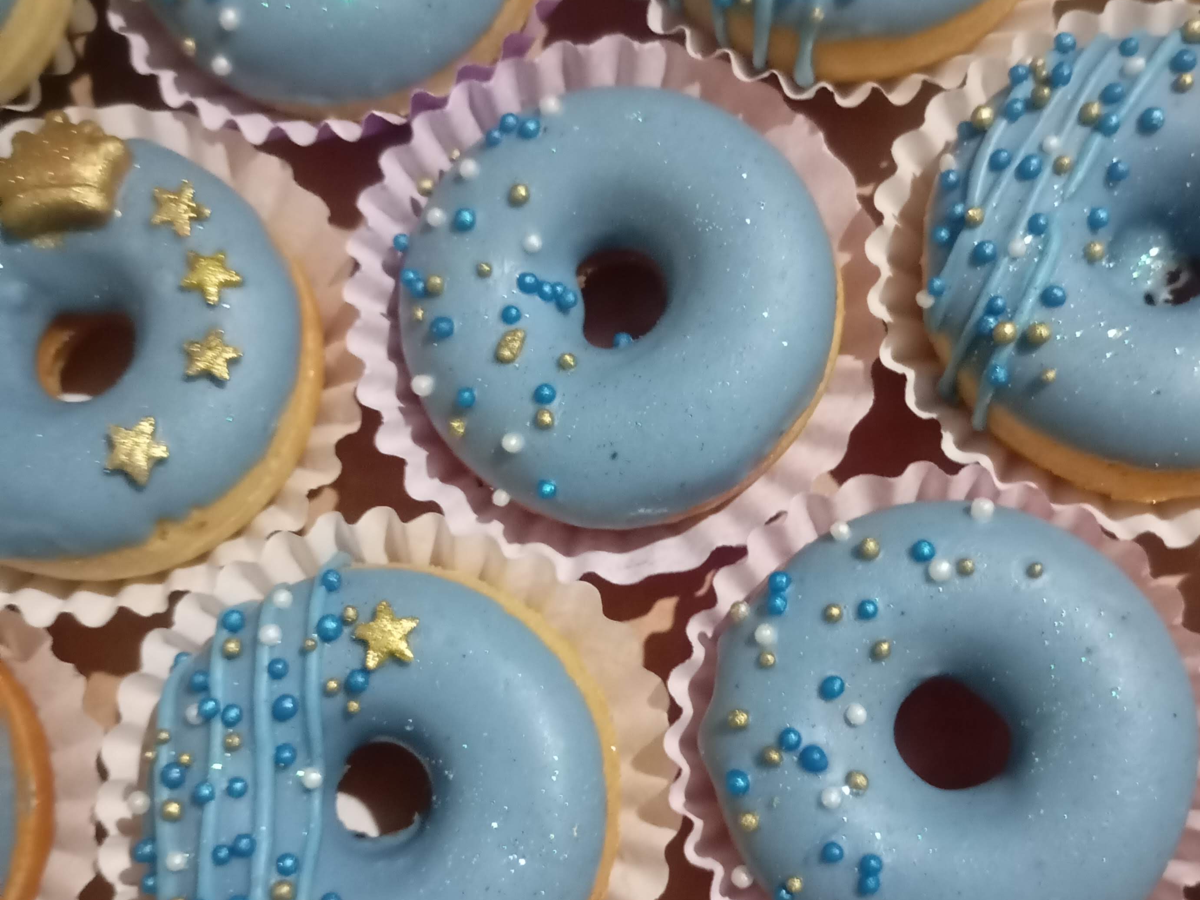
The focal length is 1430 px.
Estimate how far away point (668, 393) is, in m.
0.217
